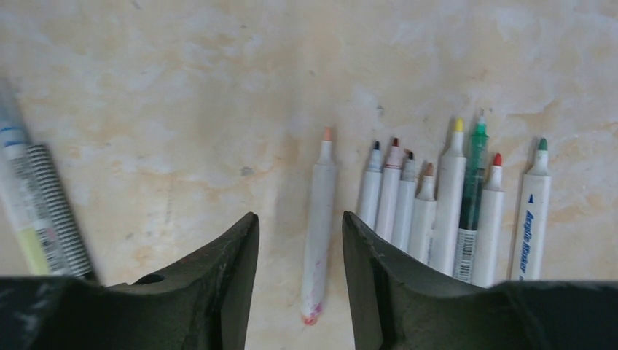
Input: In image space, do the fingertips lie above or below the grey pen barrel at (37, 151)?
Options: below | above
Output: below
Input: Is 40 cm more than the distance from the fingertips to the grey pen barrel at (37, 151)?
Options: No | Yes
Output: Yes
